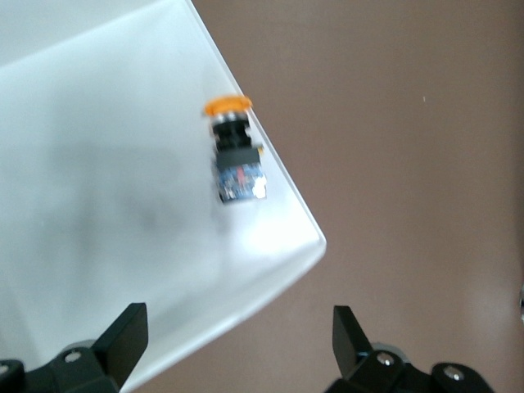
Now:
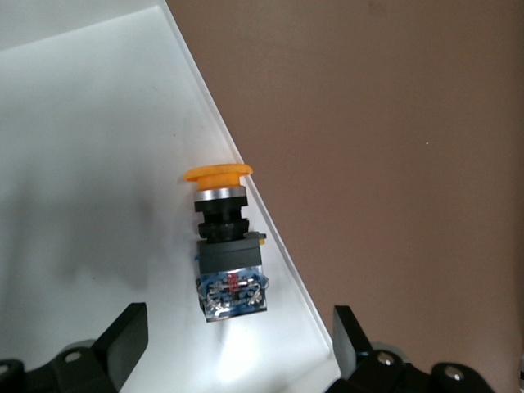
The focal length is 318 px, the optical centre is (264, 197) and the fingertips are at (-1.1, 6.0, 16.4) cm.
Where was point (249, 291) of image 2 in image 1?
[252, 182]
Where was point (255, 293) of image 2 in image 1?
[257, 184]
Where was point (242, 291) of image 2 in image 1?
[248, 182]
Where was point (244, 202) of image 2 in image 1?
[247, 124]
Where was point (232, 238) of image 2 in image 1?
[239, 148]
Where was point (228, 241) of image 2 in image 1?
[235, 147]
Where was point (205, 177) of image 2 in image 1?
[218, 106]
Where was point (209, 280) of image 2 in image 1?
[223, 177]
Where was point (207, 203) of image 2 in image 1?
[220, 125]
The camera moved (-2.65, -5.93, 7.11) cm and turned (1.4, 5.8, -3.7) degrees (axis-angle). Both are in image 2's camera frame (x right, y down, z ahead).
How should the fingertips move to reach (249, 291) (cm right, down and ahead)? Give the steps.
In image 1: (252, 182)
Lens distortion: small
With the camera's turn undone = (252, 182) rotated by (-1.4, -5.8, 3.7) degrees = (220, 188)
Parallax in y = 188 - 291 = -103 px
Pixels from centre = 188 - 197 = -9 px
Depth = (focal length × move down - pixels from centre × move ahead) / parallax = (318 × (-5.93) - (-9) × 7.11) / (-103) = (-1885.74 - (-63.99)) / (-103) = -1821.75 / (-103) = 17.7 cm
Right of the camera = (x - centre x) × depth / focal length = (249 - 264) × 17.7 / 318 = -0.8 cm
Down from the camera = (y - centre y) × depth / focal length = (291 - 197) × 17.7 / 318 = 5.2 cm
From the fingertips = (right, down, depth) - fingertips = (-0.8, 5.2, 17.7) - (-1.1, 6.0, 16.4) = (0.3, -0.8, 1.3) cm
Between the fingers? maybe
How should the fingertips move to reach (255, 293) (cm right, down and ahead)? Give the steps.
In image 1: (257, 184)
Lens distortion: small
With the camera's turn undone = (257, 184) rotated by (-1.4, -5.8, 3.7) degrees = (225, 190)
Parallax in y = 190 - 293 = -103 px
Pixels from centre = 190 - 197 = -7 px
Depth = (focal length × move down - pixels from centre × move ahead) / parallax = (318 × (-5.93) - (-7) × 7.11) / (-103) = (-1885.74 - (-49.77)) / (-103) = -1835.97 / (-103) = 17.8 cm
Right of the camera = (x - centre x) × depth / focal length = (255 - 264) × 17.8 / 318 = -0.5 cm
Down from the camera = (y - centre y) × depth / focal length = (293 - 197) × 17.8 / 318 = 5.4 cm
From the fingertips = (right, down, depth) - fingertips = (-0.5, 5.4, 17.8) - (-1.1, 6.0, 16.4) = (0.6, -0.6, 1.4) cm
Between the fingers? no
